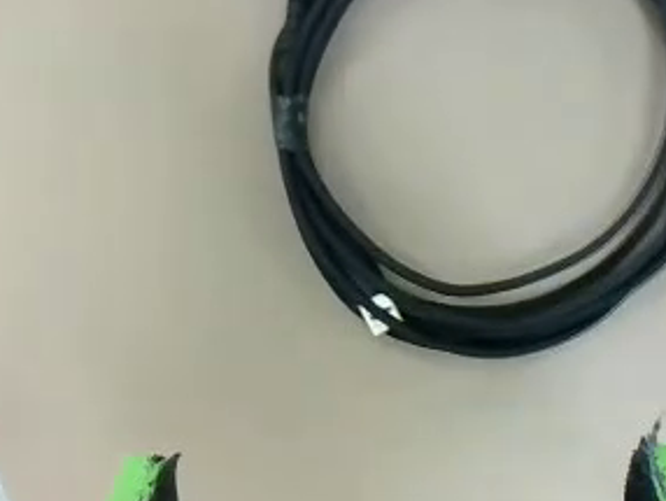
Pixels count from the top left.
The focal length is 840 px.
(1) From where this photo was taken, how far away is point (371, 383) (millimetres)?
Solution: 306 mm.
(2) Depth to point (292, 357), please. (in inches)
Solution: 12.2 in.
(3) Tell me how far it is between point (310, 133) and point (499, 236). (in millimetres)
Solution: 79 mm.
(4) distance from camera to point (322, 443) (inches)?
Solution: 12.1 in.
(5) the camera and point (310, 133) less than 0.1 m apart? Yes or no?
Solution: No.
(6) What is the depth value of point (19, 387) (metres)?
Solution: 0.324 m.
